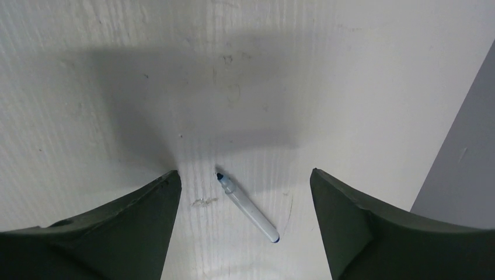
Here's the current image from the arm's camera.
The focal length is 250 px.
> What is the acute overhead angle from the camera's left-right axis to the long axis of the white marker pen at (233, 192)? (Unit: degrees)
60
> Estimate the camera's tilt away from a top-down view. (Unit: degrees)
34
